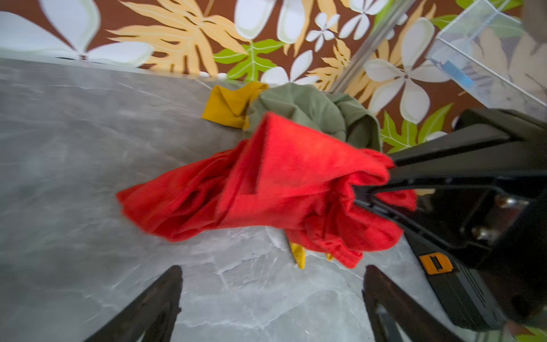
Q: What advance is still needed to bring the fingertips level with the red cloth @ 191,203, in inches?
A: roughly 3.1 in
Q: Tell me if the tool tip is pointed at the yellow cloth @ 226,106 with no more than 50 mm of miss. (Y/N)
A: N
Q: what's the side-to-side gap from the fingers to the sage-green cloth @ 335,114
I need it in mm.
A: 95 mm to the right
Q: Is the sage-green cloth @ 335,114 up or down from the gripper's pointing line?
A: up
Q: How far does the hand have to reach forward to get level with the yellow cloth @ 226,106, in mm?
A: roughly 382 mm
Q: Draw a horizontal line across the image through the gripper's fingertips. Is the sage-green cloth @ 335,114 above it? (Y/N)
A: Y
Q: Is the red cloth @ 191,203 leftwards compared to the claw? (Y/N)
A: Y
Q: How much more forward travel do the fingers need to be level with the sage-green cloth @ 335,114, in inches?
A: roughly 8.7 in
